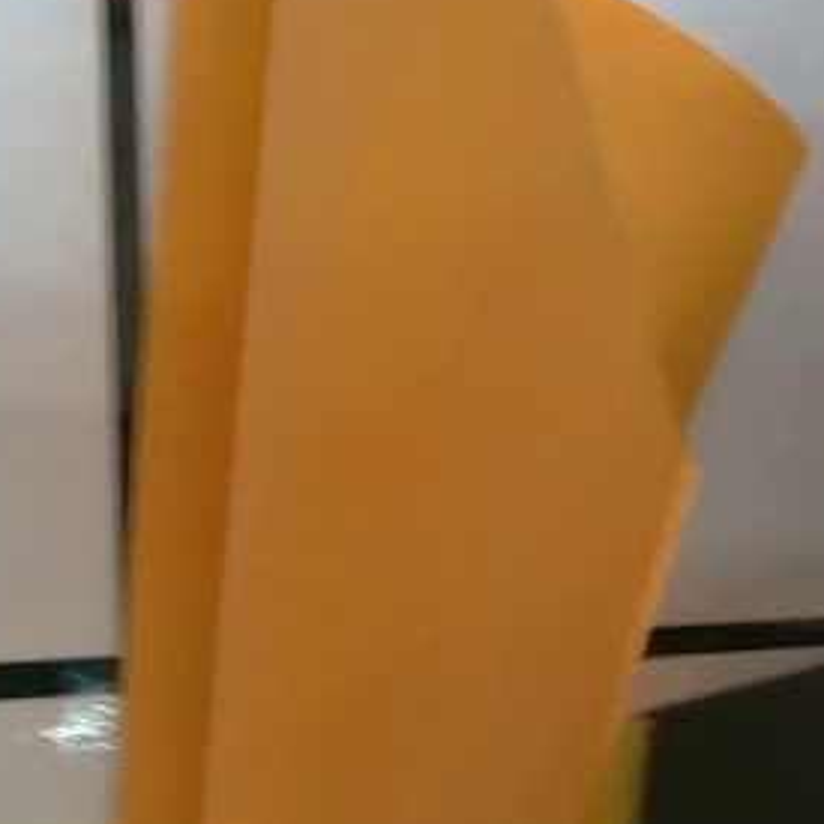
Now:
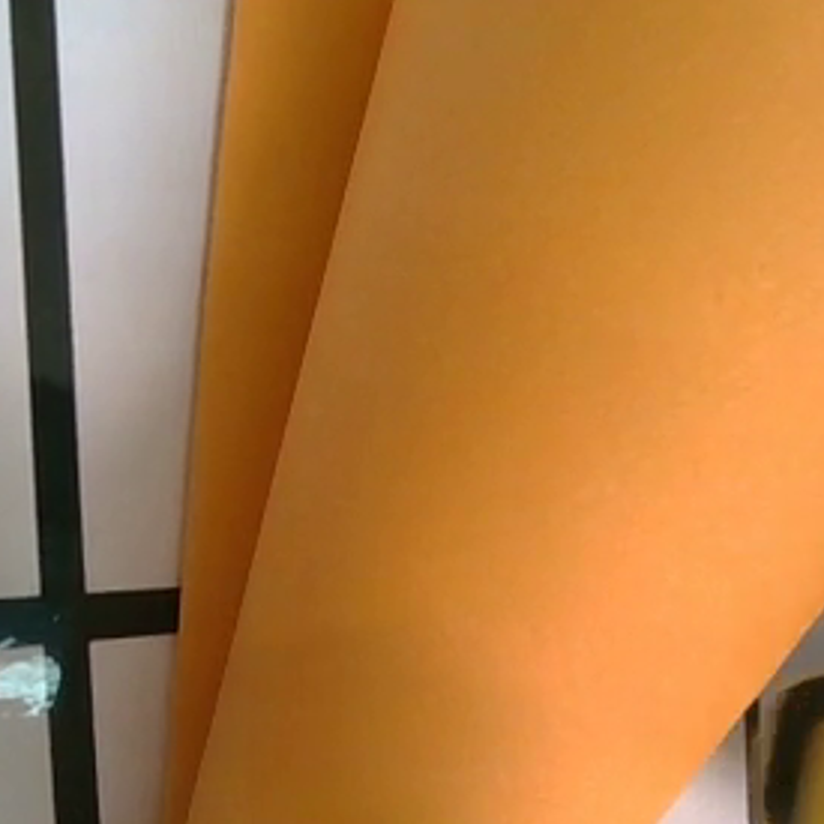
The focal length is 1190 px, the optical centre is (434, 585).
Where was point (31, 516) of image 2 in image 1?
[110, 594]
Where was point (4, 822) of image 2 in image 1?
out of view
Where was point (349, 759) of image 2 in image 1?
[321, 799]
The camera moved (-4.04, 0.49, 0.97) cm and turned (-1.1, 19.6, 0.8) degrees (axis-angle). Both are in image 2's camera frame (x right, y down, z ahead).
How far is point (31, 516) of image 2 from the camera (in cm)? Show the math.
Match in image 1: (110, 594)
Lens distortion: small
Corrected for the turn = (110, 594) rotated by (1.1, -19.6, -0.8) degrees = (-394, 579)
Parallax in x = -394 − 31 = -425 px
Pixels from centre = -394 − 434 = -828 px
Depth = (focal length × move right − pixels from centre × move ahead) / parallax = (1190 × (-4.04) − (-828) × 0.97) / (-425) = (-4807.6 − (-803.16)) / (-425) = -4004.44 / (-425) = 9.4 cm
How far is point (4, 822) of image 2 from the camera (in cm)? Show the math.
Match in image 1: out of view, so can't triangulate
Estimated depth ≈ 9.2 cm
